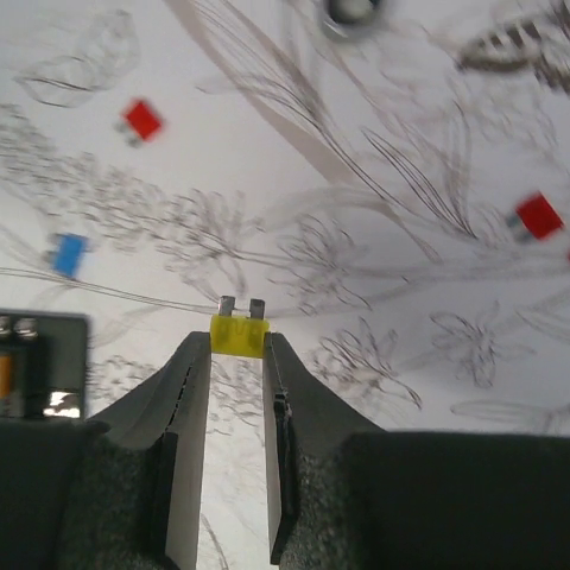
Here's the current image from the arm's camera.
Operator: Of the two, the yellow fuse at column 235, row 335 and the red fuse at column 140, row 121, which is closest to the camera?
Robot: The yellow fuse.
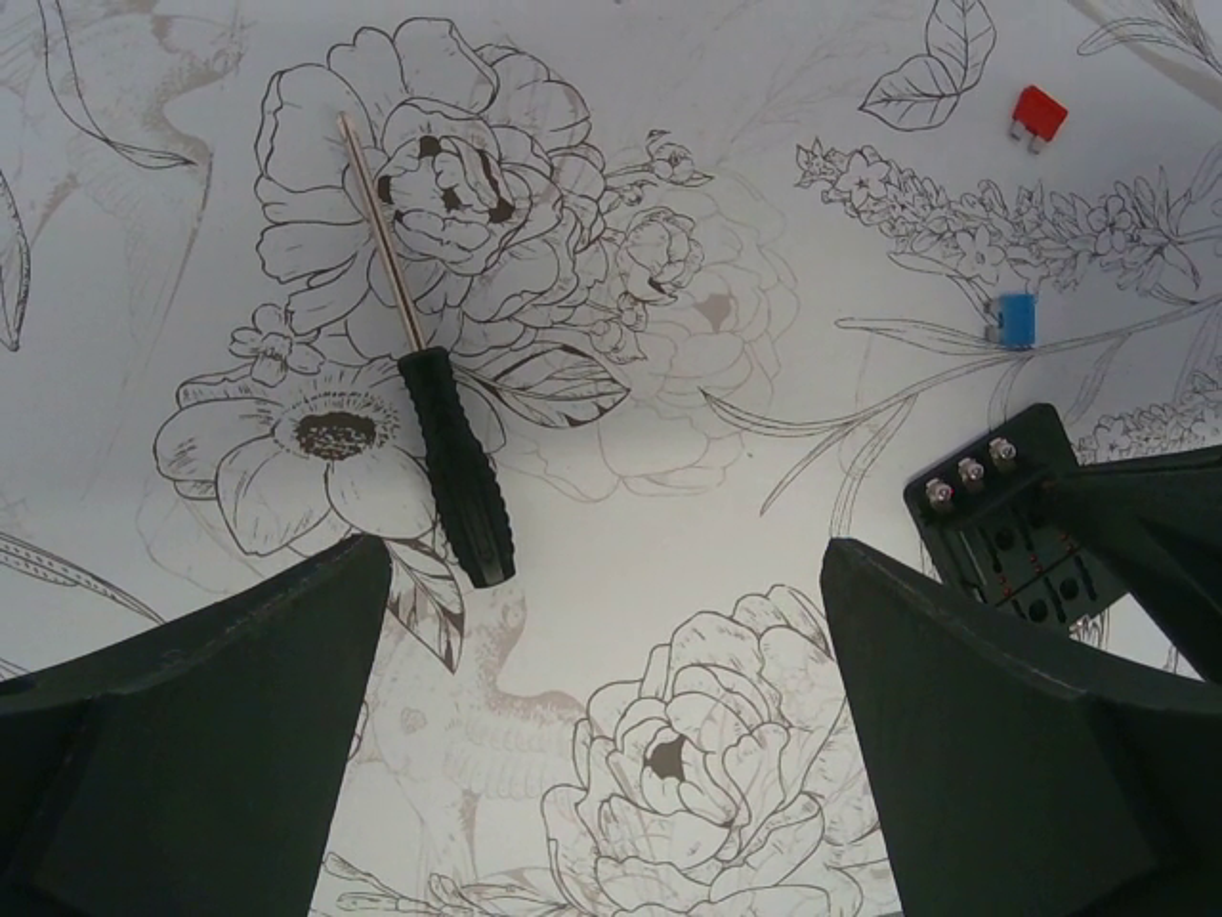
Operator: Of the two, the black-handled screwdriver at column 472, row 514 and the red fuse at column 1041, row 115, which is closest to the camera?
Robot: The black-handled screwdriver.
